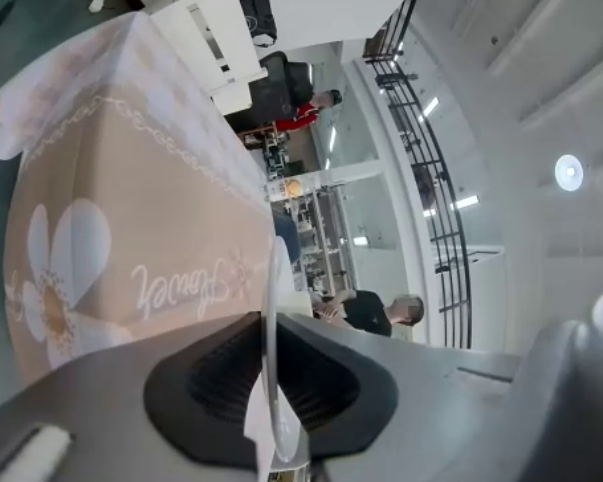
Along the camera's viewing axis, pixel (441, 188) is 3.17 m out.
Measured from the camera, the plate @ (269, 319) is 0.10 m away.
The range from the camera to pixel (149, 113) is 0.12 m.
In terms of distance to the camera, between pixel (94, 142) and pixel (206, 183) the larger belongs to pixel (206, 183).
The distance separating pixel (206, 183) and the plate @ (269, 319) is roughly 0.21 m.
